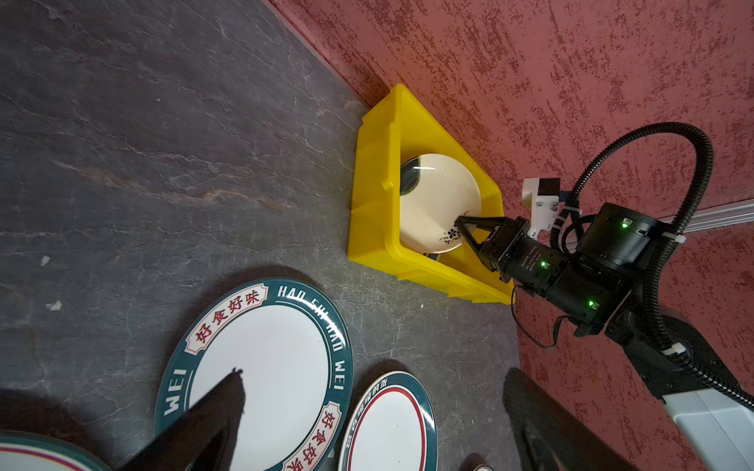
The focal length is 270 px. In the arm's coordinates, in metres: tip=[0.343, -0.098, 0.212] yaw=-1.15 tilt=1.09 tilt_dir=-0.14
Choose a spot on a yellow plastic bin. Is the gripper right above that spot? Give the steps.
Yellow plastic bin: at (375, 246)
Going straight down, the gripper lands at: (208, 362)
Error right in the picture: about 0.137 m
Error up in the picture: about 0.116 m
Picture right, in the arm's axes = (cos(yaw), sin(yaw)) = (cos(-1.15), sin(-1.15)) = (0.408, -0.913)
Picture up, in the arm's axes = (-sin(yaw), cos(yaw)) = (0.913, 0.408)
Move = error right * picture right + error up * picture up = 0.137 * (0.408, -0.913) + 0.116 * (0.913, 0.408) = (0.162, -0.078) m
Target = tip + move = (0.343, -0.098) + (0.162, -0.078) = (0.505, -0.176) m
Length of the move = sqrt(0.162^2 + (-0.078)^2) = 0.180 m
Lined up (within 0.02 m)? 0.180 >= 0.02, so no
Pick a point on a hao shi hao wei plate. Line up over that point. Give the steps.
Hao shi hao wei plate: at (271, 331)
Going straight down, the gripper lands at: (208, 362)
Error right in the picture: about 0.052 m
Error up in the picture: about 0.026 m
Picture right, in the arm's axes = (cos(yaw), sin(yaw)) = (cos(-1.15), sin(-1.15)) = (0.408, -0.913)
Picture up, in the arm's axes = (-sin(yaw), cos(yaw)) = (0.913, 0.408)
Move = error right * picture right + error up * picture up = 0.052 * (0.408, -0.913) + 0.026 * (0.913, 0.408) = (0.045, -0.037) m
Target = tip + move = (0.343, -0.098) + (0.045, -0.037) = (0.388, -0.135) m
Length of the move = sqrt(0.045^2 + (-0.037)^2) = 0.058 m
Already lined up (within 0.02 m)? 0.058 >= 0.02, so no
